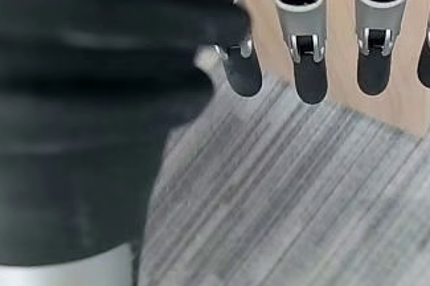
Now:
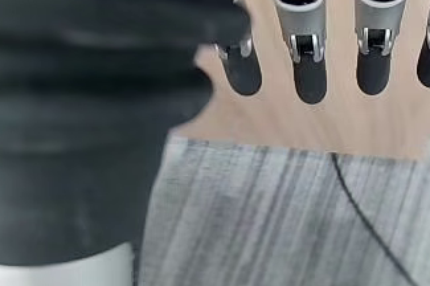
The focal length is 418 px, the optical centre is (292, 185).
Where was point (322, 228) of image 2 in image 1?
[310, 174]
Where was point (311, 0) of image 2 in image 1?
on the gripper
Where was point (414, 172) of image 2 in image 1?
[417, 148]
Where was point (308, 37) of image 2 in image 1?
on the gripper
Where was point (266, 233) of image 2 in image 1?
[258, 163]
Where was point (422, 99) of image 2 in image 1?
hidden
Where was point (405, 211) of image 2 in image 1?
[393, 183]
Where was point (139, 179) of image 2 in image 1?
on the gripper
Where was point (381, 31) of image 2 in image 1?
on the gripper
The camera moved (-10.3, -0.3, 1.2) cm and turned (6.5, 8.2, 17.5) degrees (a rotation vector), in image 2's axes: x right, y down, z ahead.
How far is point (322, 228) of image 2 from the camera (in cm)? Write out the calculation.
In image 1: (310, 174)
Lens distortion: small
Without the rotation = (310, 174) rotated by (-6.5, -8.2, -17.5) degrees = (254, 225)
Shift in x = 254 − 322 = -68 px
Pixels from centre = 254 − 292 = -38 px
Depth = (focal length × move right − pixels from centre × move ahead) ÷ shift = (418 × (-10.3) − (-38) × 1.2) ÷ (-68) = (-4305.4 − (-45.6)) ÷ (-68) = -4259.8 ÷ (-68) = 62.6 cm
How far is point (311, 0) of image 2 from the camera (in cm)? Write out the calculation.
In image 1: it moves with the camera, so can't triangulate
Estimated depth ≈ 14.0 cm
